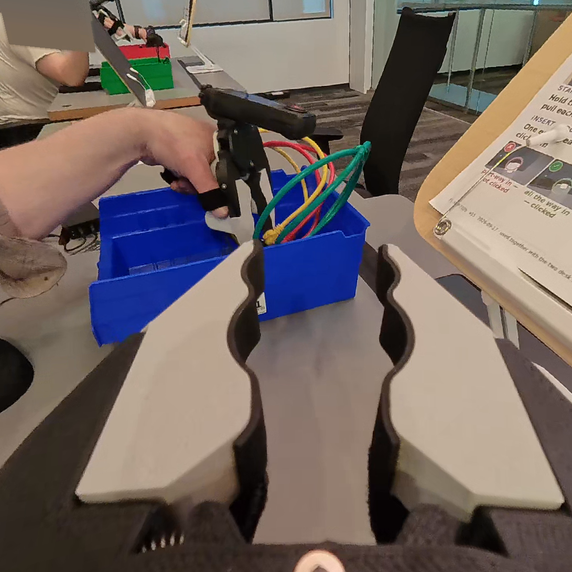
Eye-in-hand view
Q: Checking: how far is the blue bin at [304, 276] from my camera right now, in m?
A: 0.458m.
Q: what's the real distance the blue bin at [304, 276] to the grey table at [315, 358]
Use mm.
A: It comes to 89mm.
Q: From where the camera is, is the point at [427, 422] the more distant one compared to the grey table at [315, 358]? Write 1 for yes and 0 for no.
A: 0
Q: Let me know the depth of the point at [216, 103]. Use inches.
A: About 18.0in from the camera.
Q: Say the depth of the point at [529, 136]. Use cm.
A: The camera is 27.0cm from the point at [529, 136].
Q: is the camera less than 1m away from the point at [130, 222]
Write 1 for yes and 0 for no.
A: 1
